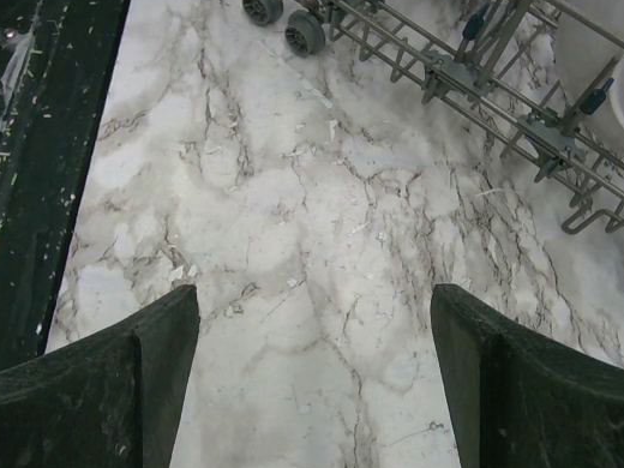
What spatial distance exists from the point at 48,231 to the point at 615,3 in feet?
1.218

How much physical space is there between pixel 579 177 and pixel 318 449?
0.288 meters

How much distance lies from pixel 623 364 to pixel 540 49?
278 mm

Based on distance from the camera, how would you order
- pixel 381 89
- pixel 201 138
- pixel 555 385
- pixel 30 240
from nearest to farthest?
pixel 555 385
pixel 30 240
pixel 201 138
pixel 381 89

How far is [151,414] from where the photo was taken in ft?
0.361

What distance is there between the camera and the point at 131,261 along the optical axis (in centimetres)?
32.5

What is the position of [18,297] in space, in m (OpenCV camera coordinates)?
(-0.189, 0.041, 0.312)

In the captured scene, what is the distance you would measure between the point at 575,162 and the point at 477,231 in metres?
0.089

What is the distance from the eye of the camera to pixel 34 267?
0.320m

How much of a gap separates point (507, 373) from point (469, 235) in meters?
0.273

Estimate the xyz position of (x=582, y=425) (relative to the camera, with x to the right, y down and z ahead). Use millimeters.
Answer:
(36, 25, 60)

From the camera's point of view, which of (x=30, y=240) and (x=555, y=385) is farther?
(x=30, y=240)

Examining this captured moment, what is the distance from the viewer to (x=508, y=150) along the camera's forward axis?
1.166 feet

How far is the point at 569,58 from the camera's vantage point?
11.35 inches

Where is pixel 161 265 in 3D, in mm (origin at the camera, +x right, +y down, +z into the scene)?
(-101, 21, 324)

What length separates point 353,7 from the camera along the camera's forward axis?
0.317 m

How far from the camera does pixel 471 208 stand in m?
0.354

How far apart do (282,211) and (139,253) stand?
102 millimetres

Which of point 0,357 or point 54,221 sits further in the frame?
point 54,221

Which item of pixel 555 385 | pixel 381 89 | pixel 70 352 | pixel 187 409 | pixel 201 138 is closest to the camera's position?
pixel 555 385

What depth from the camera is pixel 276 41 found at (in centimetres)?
40.1

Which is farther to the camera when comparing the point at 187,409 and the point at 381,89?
the point at 381,89

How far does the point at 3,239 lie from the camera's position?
325 mm
